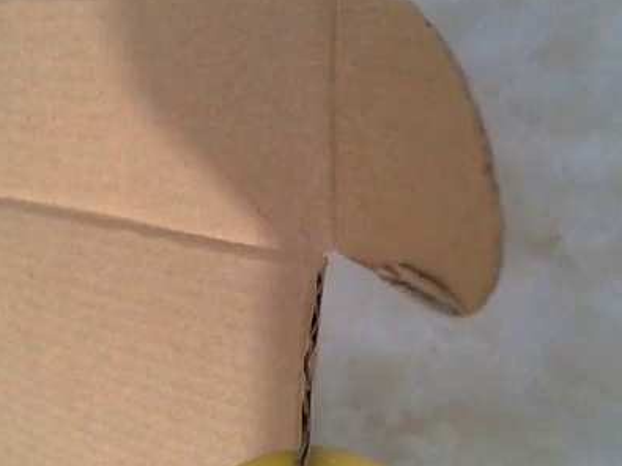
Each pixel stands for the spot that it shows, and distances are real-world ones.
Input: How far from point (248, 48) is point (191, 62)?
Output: 1.3 cm.
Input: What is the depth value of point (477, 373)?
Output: 22.2 cm.
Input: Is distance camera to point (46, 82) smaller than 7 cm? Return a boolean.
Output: False
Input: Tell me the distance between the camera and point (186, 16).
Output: 11.5 cm.
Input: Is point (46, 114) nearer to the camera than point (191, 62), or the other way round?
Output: Point (191, 62).
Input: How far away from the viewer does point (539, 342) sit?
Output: 21.9 cm.
